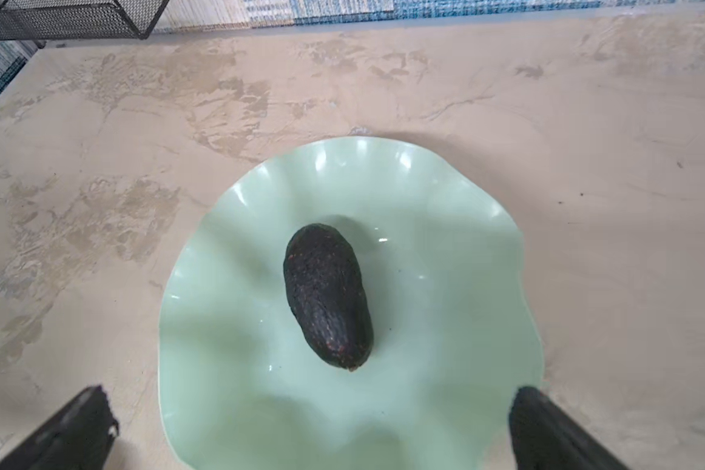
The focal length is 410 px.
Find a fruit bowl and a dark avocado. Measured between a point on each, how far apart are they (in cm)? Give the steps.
Fruit bowl: at (326, 453), depth ≈ 24.1 cm
Dark avocado: at (323, 271), depth ≈ 26.2 cm
Offset across the image ≈ 9.6 cm
Depth offset = 26.2 - 24.1 = 2.1 cm
Total distance = sqrt(offset across the image^2 + depth offset^2) = sqrt(9.6^2 + 2.1^2) = 9.8 cm
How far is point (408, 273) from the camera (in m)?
0.295
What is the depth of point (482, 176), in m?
0.327
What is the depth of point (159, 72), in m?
0.542
